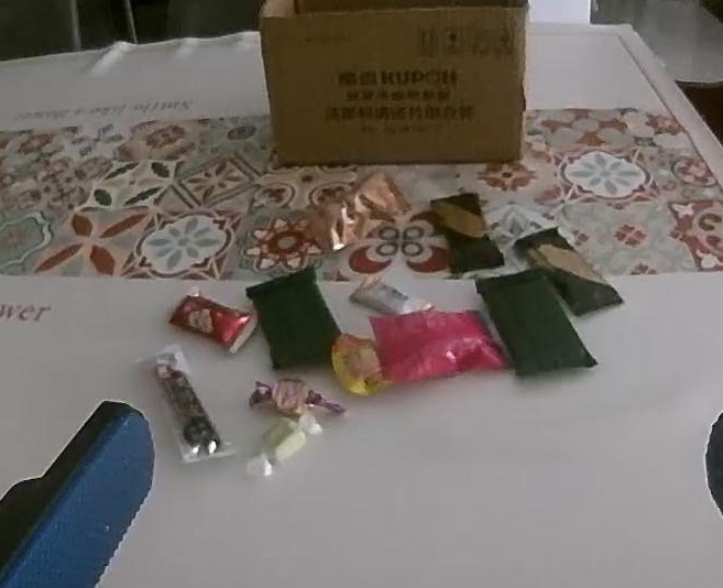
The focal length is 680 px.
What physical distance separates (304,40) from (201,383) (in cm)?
29.9

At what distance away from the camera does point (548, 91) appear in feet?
2.365

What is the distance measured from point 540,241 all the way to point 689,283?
0.116 metres

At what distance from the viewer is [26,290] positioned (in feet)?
1.702

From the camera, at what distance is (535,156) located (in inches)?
24.08

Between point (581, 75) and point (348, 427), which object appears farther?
point (581, 75)

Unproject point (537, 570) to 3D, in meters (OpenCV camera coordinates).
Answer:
(0.083, 0.139, 0.308)

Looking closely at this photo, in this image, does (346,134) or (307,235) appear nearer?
(307,235)

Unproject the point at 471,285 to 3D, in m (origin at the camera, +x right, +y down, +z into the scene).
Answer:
(0.078, -0.005, 0.480)

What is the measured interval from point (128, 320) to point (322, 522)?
225mm

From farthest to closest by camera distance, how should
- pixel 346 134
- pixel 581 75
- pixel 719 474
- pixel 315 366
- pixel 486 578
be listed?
pixel 581 75
pixel 346 134
pixel 315 366
pixel 486 578
pixel 719 474

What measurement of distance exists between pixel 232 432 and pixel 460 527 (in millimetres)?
146

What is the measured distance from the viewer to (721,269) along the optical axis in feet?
1.512

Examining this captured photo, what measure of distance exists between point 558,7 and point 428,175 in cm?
126.4

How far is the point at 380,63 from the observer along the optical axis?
1.805ft

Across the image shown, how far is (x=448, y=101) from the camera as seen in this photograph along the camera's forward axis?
0.568 meters

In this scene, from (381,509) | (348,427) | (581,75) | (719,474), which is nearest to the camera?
(719,474)

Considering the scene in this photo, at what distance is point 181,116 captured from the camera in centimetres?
74.9

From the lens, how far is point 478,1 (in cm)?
63.6

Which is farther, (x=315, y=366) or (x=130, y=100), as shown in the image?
(x=130, y=100)

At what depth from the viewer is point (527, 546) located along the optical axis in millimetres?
319

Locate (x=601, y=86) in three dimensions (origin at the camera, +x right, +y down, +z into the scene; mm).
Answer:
(276, -236, 721)

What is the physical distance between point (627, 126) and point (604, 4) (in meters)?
3.114
